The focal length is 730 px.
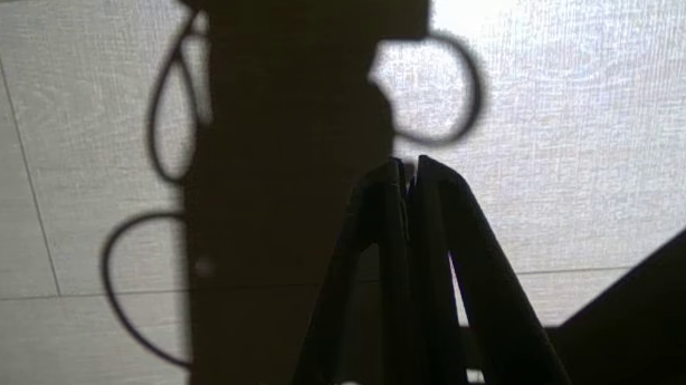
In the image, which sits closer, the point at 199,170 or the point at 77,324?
the point at 199,170

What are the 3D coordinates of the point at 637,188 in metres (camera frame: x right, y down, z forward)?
(0.188, -0.003, 0.464)

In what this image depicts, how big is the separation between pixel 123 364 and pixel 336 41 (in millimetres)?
280

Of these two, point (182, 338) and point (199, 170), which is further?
point (182, 338)

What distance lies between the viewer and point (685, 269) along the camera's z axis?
484 millimetres

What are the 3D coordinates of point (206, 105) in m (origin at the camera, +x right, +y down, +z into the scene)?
(-0.085, -0.054, 0.450)

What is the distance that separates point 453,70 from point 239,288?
0.20 m

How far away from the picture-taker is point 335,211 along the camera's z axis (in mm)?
474

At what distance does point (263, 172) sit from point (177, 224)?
7.0 centimetres

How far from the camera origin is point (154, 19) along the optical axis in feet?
1.42

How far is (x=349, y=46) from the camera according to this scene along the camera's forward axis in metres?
0.43

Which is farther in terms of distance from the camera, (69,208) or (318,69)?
(69,208)

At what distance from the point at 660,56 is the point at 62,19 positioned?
0.36 meters

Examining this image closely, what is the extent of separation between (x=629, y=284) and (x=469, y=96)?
0.17 metres

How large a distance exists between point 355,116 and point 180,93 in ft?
0.36

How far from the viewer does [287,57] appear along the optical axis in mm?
438

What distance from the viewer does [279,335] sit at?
51.0cm

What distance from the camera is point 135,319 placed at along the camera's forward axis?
50.9cm

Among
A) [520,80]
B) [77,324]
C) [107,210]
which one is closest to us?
[520,80]

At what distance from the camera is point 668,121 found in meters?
0.45

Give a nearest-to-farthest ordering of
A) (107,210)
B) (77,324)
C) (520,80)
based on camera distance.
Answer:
1. (520,80)
2. (107,210)
3. (77,324)

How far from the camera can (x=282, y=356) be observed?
20.33 inches

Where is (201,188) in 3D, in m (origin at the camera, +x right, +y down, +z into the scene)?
(-0.092, -0.003, 0.471)
